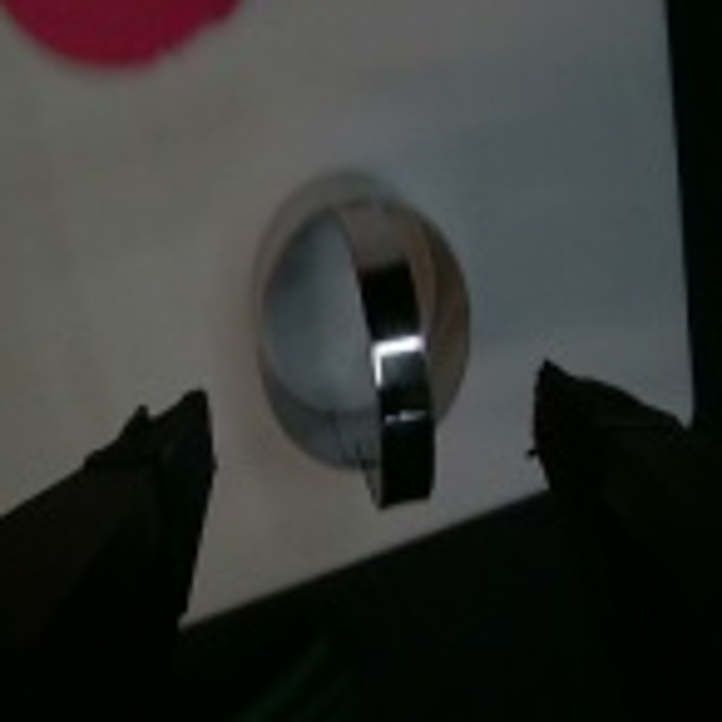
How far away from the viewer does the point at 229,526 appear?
0.807ft

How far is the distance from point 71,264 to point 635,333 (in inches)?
7.13

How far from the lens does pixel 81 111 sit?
0.685 ft

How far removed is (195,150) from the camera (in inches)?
8.59

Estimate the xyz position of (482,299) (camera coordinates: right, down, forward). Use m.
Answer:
(0.038, -0.015, 0.249)

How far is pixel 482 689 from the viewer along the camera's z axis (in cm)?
28.3

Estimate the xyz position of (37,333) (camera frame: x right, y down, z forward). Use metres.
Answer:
(-0.094, -0.006, 0.219)

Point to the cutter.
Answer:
(368,343)

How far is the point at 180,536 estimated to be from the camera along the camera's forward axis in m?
0.126

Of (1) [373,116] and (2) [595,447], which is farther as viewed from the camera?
(1) [373,116]

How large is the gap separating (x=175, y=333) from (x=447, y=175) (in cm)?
9.0

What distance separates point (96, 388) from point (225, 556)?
0.190 feet

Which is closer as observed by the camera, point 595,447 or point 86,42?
point 595,447

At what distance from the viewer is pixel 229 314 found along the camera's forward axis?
231 millimetres

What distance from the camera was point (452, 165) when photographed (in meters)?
0.237

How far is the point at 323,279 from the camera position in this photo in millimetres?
234

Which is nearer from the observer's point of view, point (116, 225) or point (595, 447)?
point (595, 447)

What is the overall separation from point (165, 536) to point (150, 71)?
0.126 metres
